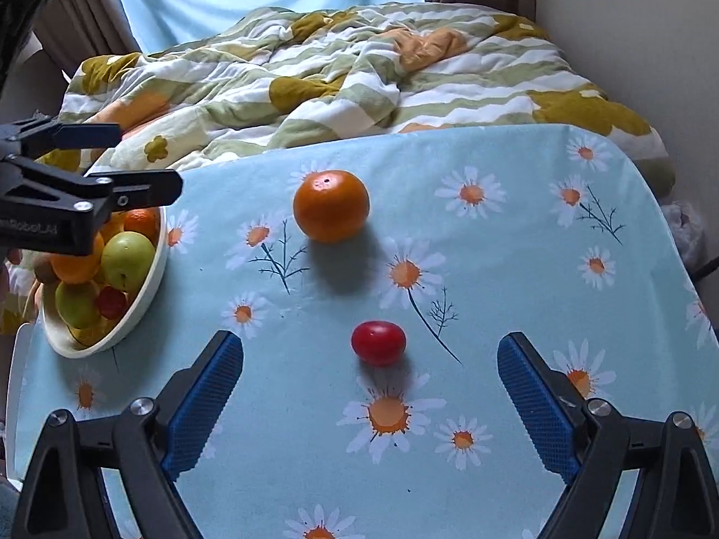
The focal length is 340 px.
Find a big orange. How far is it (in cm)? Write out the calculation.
Pixel: (331, 205)
Endpoints: (293, 206), (369, 206)
Size in pixels = 369 − 293 = 76 px
Actual size ≈ 5.7 cm
Depth = focal length × actual size / size in pixels = 340 × 5.7 / 76 = 25.5 cm
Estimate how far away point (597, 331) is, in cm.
20.6
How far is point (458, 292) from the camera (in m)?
0.24
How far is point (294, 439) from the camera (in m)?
0.20
